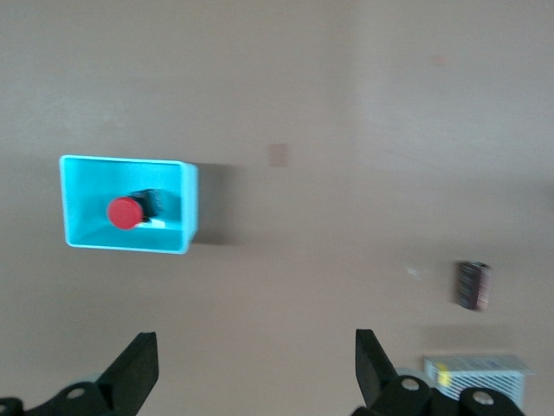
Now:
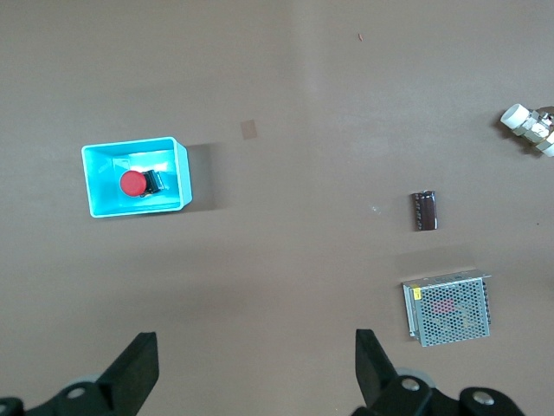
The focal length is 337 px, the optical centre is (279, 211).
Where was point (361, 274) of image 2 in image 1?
[382, 341]
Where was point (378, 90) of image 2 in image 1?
[446, 132]
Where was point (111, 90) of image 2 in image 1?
[106, 77]
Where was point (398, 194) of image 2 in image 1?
[443, 259]
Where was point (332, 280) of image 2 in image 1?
[348, 343]
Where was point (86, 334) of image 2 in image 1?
[51, 364]
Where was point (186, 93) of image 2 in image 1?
[204, 96]
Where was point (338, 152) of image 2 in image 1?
[383, 199]
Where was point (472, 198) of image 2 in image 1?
[527, 276]
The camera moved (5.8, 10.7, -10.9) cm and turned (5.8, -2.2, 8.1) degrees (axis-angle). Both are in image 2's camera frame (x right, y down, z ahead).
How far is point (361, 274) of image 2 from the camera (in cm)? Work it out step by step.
Match in image 1: (382, 341)
Lens distortion: small
With the camera's turn undone = (382, 341) rotated by (-5.8, 2.2, -8.1) degrees = (422, 366)
Parallax in y = 366 - 274 = 92 px
Pixels from centre = 366 - 211 = 155 px
Depth = (focal length × move down - pixels from centre × move ahead) / parallax = (337 × 10.7 - 155 × (-10.9)) / 92 = (3605.9 - (-1689.5)) / 92 = 5295.4 / 92 = 57.6 cm
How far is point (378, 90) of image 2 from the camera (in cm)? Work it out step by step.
Match in image 1: (446, 132)
Lens distortion: small
With the camera's turn undone = (446, 132) rotated by (-5.8, 2.2, -8.1) degrees = (448, 143)
Parallax in x = 448 - 378 = 70 px
Pixels from centre = 448 - 279 = 169 px
Depth = (focal length × move right - pixels from centre × move ahead) / parallax = (337 × 5.8 - 169 × (-10.9)) / 70 = (1954.6 - (-1842.1)) / 70 = 3796.7 / 70 = 54.2 cm
